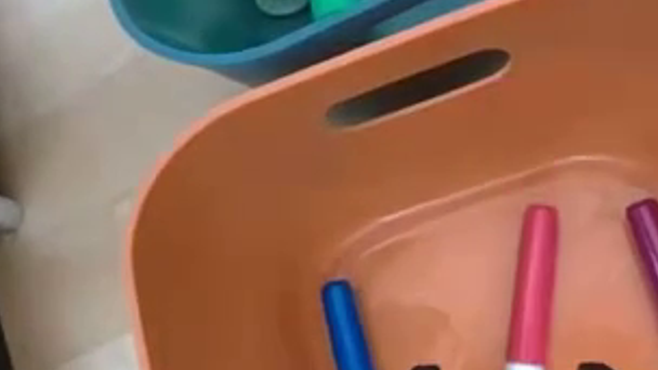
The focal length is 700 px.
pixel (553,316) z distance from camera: 8.0 inches.
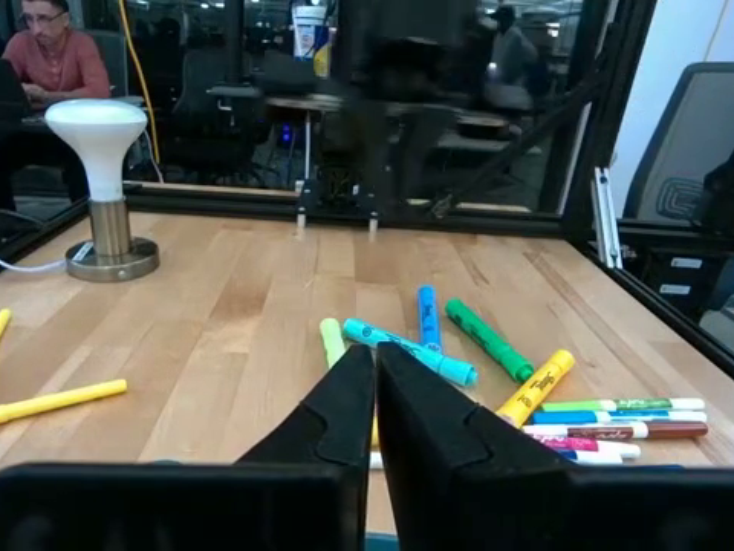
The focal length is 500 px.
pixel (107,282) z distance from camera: 20.1 inches.
